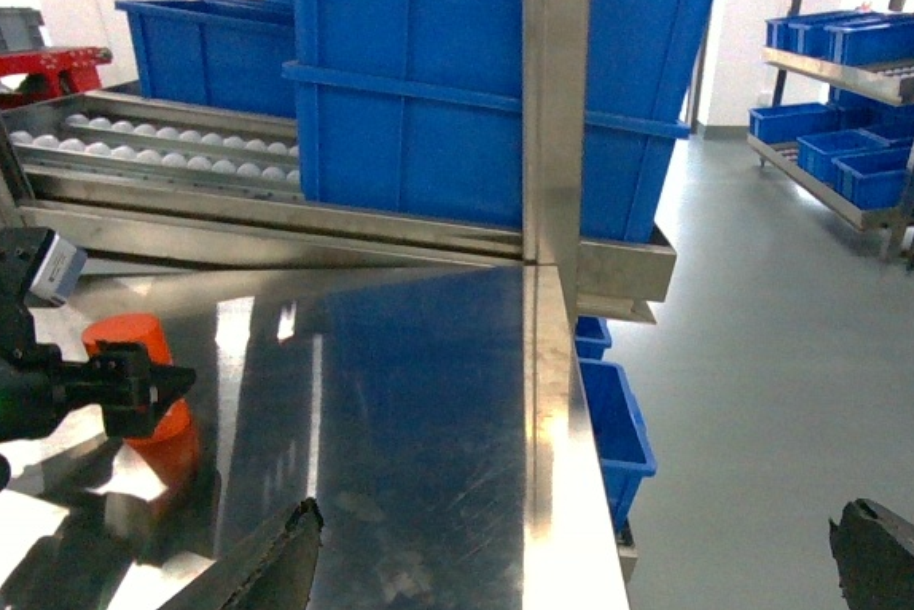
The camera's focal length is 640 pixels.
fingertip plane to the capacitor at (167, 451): 27.7cm
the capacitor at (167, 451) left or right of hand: Left
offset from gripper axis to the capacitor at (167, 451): 25.7cm left, then 20.1cm down
